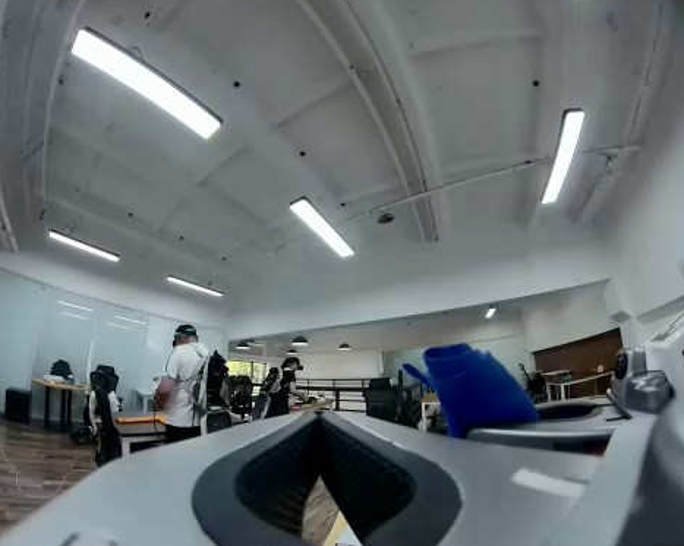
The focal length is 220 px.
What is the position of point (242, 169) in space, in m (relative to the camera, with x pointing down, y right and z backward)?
(-1.387, -1.254, -2.614)

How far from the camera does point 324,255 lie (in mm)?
4524

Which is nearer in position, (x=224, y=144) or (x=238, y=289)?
(x=224, y=144)

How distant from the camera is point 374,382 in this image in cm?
320.6

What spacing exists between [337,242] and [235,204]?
5.796ft

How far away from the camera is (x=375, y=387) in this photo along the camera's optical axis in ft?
10.300

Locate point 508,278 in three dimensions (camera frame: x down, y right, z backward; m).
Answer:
(0.025, 2.555, -3.020)

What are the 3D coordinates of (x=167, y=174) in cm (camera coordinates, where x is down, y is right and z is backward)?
(-143.0, -231.8, -241.3)

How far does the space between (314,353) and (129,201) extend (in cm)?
597.8

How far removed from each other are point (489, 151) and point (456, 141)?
47.1 centimetres

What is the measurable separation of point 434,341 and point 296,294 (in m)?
3.730

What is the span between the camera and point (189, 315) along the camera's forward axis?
4.512 metres

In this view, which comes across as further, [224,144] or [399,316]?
[399,316]

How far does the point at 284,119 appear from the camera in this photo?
2095 mm

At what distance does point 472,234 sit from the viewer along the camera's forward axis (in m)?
3.570

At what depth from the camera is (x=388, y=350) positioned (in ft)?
19.059

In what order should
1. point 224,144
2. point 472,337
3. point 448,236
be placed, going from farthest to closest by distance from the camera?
point 472,337 > point 448,236 > point 224,144

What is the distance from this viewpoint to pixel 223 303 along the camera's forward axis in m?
5.400

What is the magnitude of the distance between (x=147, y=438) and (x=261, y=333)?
3.874 metres

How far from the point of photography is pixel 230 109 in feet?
6.123

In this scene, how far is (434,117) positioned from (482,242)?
2.228 meters

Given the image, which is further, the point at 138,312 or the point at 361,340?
the point at 361,340

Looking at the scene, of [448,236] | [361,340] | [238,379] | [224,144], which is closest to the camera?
[224,144]
